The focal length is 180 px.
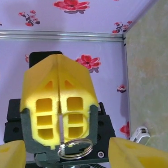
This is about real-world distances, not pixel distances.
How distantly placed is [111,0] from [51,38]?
31.7 cm

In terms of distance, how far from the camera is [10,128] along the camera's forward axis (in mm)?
154

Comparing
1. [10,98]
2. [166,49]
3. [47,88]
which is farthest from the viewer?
[10,98]

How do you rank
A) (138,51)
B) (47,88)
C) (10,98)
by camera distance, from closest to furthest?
(47,88) → (138,51) → (10,98)

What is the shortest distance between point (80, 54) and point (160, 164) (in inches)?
28.98

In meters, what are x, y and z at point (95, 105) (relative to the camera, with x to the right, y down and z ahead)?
(0.007, 0.014, 0.113)

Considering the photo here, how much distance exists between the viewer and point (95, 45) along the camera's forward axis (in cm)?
80.7

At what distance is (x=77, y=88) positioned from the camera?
10.5 cm

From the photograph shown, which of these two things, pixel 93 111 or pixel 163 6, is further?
pixel 163 6

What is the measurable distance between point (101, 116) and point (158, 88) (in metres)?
0.39

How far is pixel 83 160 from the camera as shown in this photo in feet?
0.47

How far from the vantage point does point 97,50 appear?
2.644 ft

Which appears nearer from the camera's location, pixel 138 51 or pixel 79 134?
pixel 79 134

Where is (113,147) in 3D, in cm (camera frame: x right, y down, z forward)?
(1.4, 3.1, 8.7)

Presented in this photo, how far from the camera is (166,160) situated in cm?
7.2

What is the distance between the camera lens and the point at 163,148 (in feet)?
1.59

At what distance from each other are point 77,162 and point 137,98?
52.3 cm

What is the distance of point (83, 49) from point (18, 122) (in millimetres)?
667

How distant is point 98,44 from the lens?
81.1 cm

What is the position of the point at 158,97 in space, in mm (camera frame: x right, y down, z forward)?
(205, 36, 510)

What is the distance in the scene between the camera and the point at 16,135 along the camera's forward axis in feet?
0.50

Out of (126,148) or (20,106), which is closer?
(126,148)

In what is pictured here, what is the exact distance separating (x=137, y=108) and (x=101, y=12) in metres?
0.36
